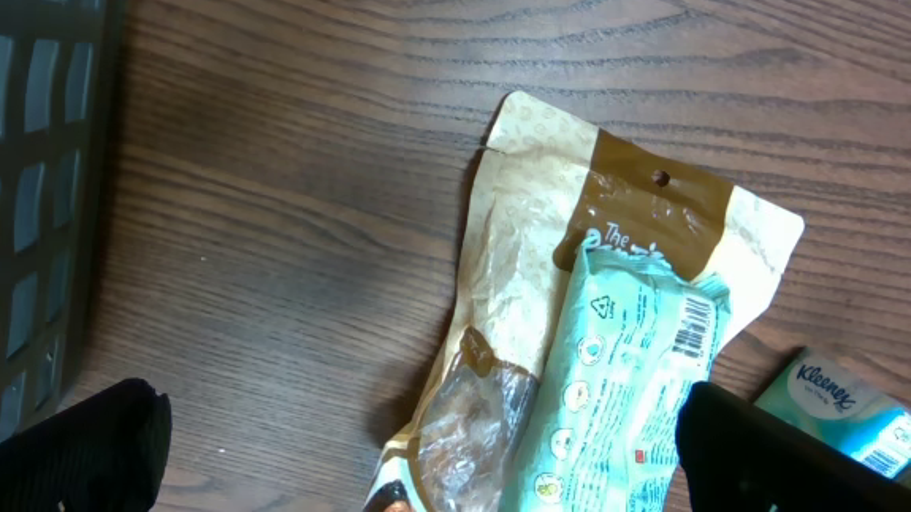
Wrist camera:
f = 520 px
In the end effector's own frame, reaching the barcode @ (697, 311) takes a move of 12 cm to the right, 5 cm down and 11 cm forward.
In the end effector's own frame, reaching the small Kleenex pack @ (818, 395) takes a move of 19 cm to the right, 10 cm down and 10 cm forward.
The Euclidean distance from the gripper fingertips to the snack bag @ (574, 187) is 15 cm.
